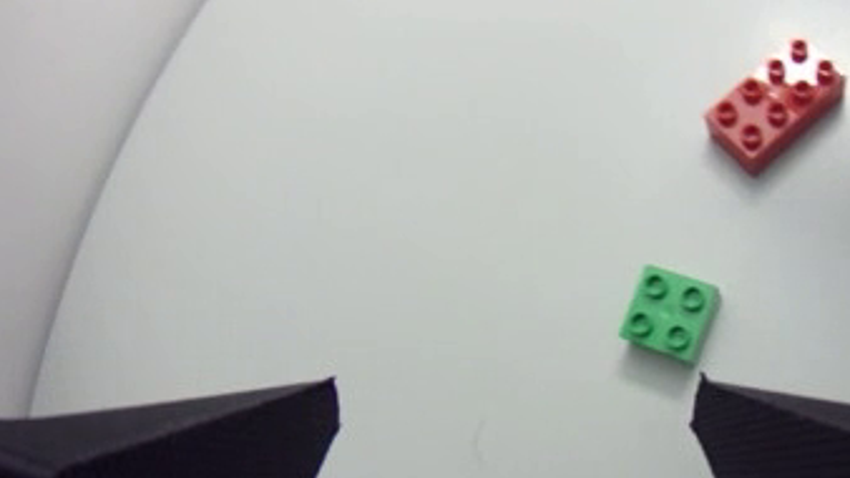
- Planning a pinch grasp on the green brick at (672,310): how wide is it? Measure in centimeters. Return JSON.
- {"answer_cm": 3.3}
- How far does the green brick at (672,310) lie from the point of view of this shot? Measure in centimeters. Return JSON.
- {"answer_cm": 21.5}
